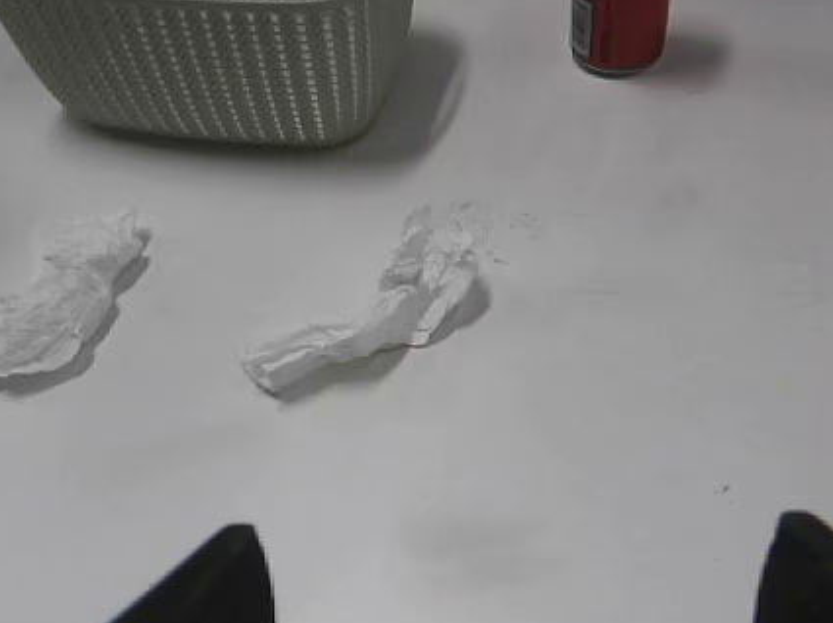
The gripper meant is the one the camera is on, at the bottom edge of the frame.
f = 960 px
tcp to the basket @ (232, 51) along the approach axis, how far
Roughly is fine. 40cm in the pointing direction.
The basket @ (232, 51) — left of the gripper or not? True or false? true
